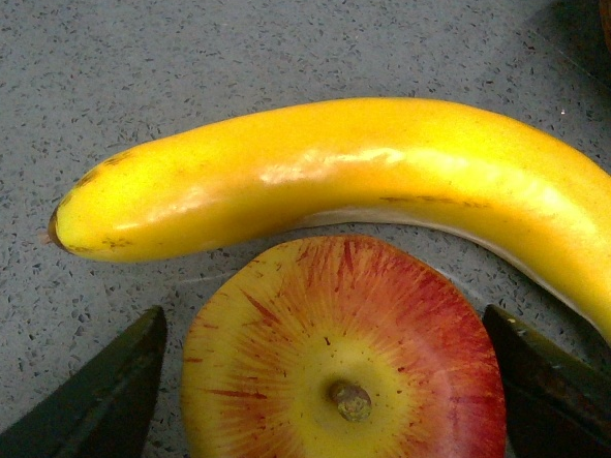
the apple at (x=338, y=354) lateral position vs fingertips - right by 0.002 m
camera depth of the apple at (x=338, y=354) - 0.077 m
